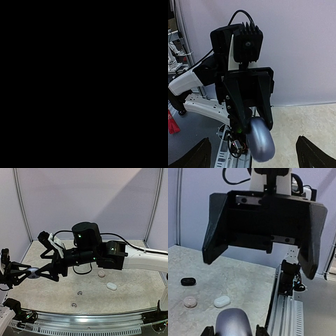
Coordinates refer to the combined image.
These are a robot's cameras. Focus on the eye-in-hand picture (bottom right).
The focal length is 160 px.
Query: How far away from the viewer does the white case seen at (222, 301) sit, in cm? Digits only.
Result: 55.5
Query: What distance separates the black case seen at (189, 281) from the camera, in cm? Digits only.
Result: 63.1
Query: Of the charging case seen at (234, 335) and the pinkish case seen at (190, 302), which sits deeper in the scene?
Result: pinkish case
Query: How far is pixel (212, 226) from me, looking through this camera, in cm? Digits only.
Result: 13.2
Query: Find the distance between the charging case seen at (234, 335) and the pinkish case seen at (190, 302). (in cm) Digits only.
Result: 49.9
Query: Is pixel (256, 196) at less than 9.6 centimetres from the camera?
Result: no
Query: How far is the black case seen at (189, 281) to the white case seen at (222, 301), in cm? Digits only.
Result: 18.7
